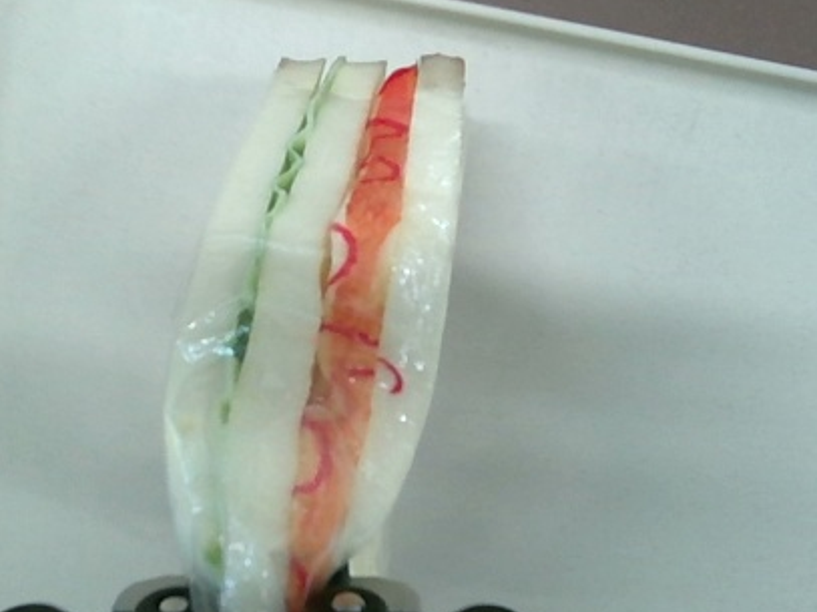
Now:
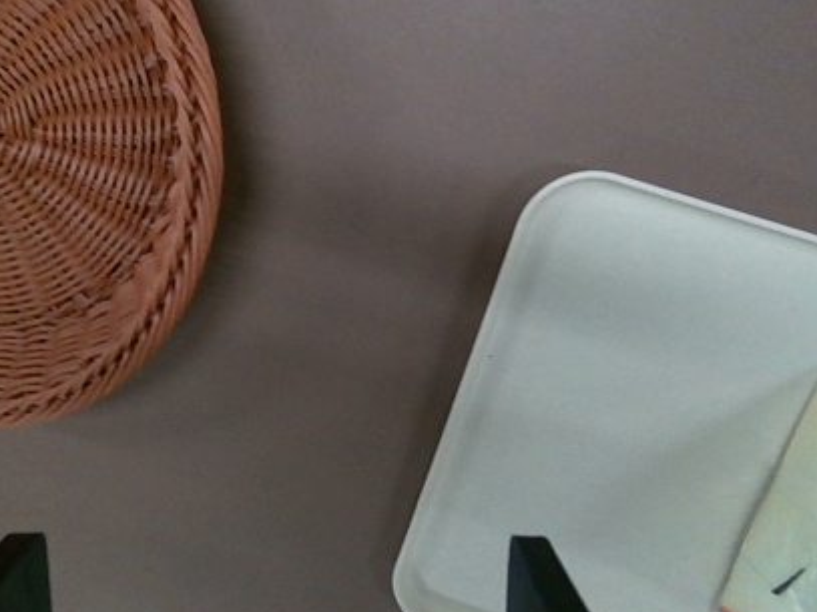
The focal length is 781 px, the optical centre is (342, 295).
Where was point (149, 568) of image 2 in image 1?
out of view
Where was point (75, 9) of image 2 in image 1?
out of view
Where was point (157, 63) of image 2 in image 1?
out of view
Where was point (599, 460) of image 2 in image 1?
[156, 393]
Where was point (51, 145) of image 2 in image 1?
out of view
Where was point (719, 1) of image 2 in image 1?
out of view
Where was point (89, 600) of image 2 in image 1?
out of view
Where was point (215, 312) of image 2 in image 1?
out of view
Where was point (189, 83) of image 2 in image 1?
out of view
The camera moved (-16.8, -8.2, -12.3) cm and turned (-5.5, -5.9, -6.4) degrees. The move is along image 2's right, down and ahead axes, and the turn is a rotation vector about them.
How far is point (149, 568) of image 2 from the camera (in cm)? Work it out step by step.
Same point in image 1: out of view, so can't triangulate
Depth ~ 46.6 cm
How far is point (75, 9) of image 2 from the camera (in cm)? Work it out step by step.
Same point in image 1: out of view, so can't triangulate
Depth ~ 36.4 cm
